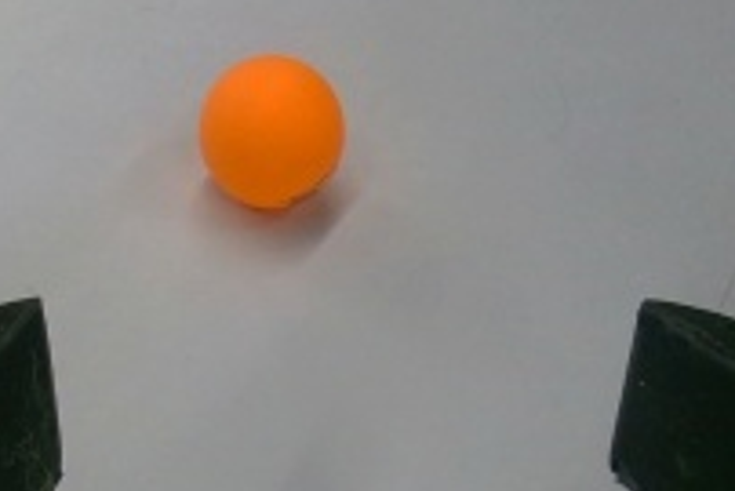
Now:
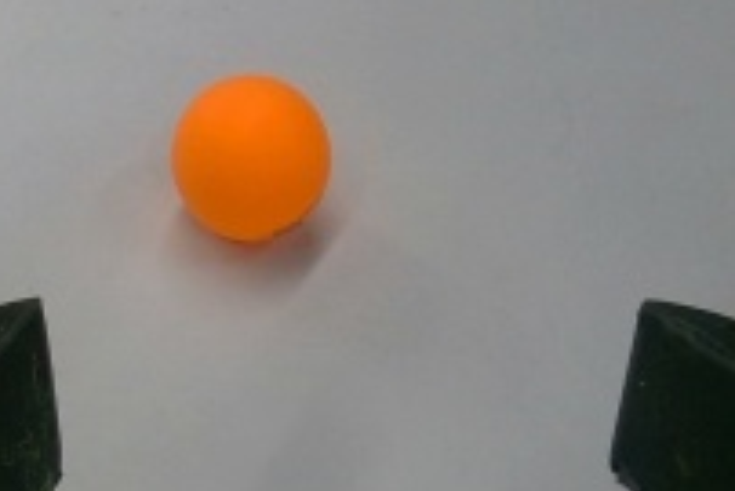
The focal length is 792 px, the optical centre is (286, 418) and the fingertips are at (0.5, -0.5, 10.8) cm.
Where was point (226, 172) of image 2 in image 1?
[248, 146]
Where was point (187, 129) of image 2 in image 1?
[213, 105]
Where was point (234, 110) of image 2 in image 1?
[256, 88]
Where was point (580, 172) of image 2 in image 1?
[577, 156]
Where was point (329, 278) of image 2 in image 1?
[342, 246]
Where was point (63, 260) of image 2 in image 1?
[94, 230]
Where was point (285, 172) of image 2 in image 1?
[302, 146]
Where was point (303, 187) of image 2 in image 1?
[319, 159]
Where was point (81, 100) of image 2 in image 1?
[113, 85]
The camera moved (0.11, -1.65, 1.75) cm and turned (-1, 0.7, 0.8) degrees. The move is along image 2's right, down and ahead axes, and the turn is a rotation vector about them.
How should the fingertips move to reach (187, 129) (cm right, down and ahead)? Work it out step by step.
Same point in image 1: (213, 105)
Lens distortion: small
Without the rotation = (213, 105) rotated by (1, -0.7, -0.8) degrees = (198, 90)
Shift in y = 90 - 129 = -39 px
Pixels from centre = 90 - 418 = -328 px
Depth = (focal length · move down - pixels from centre · move ahead) / shift = (792 · (-1.65) - (-328) · 1.75) / (-39) = (-1306.8 - (-574)) / (-39) = -732.8 / (-39) = 18.8 cm
Right of the camera = (x - centre x) · depth / focal length = (187 - 286) · 18.8 / 792 = -2.4 cm
Down from the camera = (y - centre y) · depth / focal length = (129 - 418) · 18.8 / 792 = -6.9 cm
From the fingertips = (right, down, depth) - fingertips = (-2.4, -6.9, 18.8) - (0.5, -0.5, 10.8) = (-2.9, -6.4, 8.0) cm
Is that point where the fingertips would close? no
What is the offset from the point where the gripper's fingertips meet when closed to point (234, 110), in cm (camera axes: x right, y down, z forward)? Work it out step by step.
Same point in image 1: (256, 88)
Lens distortion: small
Without the rotation = (256, 88) rotated by (1, -0.7, -0.8) degrees = (241, 72)
Shift in y = 72 - 110 = -38 px
Pixels from centre = 72 - 418 = -346 px
Depth = (focal length · move down - pixels from centre · move ahead) / shift = (792 · (-1.65) - (-346) · 1.75) / (-38) = (-1306.8 - (-605.5)) / (-38) = -701.3 / (-38) = 18.5 cm
Right of the camera = (x - centre x) · depth / focal length = (234 - 286) · 18.5 / 792 = -1.2 cm
Down from the camera = (y - centre y) · depth / focal length = (110 - 418) · 18.5 / 792 = -7.2 cm
From the fingertips = (right, down, depth) - fingertips = (-1.2, -7.2, 18.5) - (0.5, -0.5, 10.8) = (-1.7, -6.7, 7.7) cm
Is that point where the fingertips would close? no
